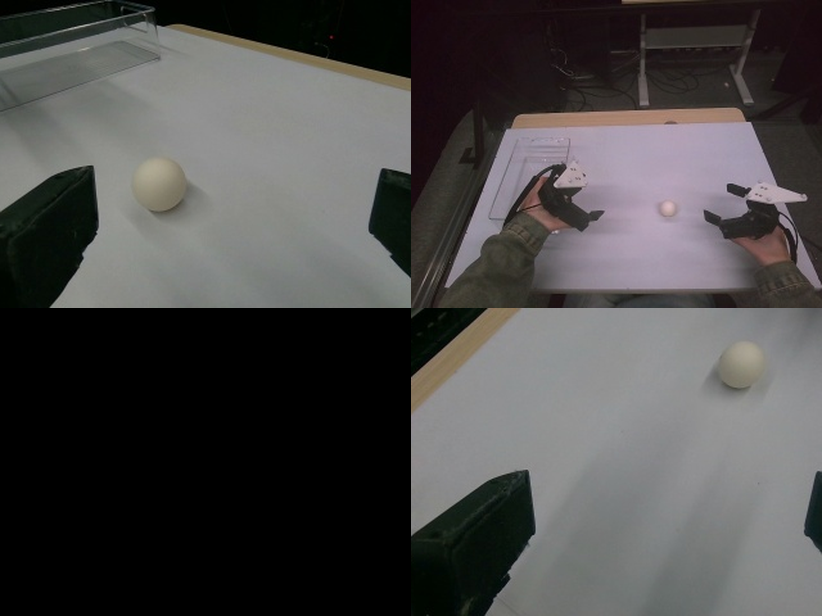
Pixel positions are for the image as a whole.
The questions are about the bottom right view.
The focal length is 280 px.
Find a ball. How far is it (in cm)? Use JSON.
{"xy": [742, 365], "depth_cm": 23.8}
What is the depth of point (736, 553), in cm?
20.0
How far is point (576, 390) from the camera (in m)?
0.307
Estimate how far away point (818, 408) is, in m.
0.245
